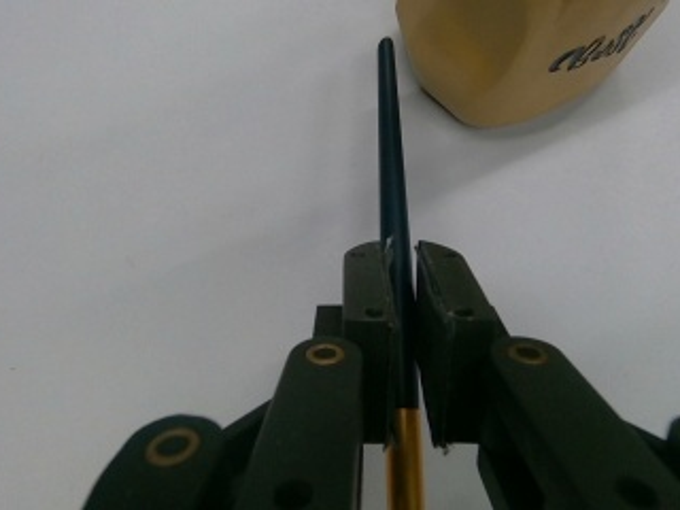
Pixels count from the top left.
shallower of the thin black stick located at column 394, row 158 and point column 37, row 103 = thin black stick located at column 394, row 158
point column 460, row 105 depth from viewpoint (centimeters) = 14.9
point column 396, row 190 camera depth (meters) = 0.102
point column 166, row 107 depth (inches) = 6.8
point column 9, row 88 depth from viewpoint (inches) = 7.0
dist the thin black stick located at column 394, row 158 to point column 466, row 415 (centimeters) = 5.9
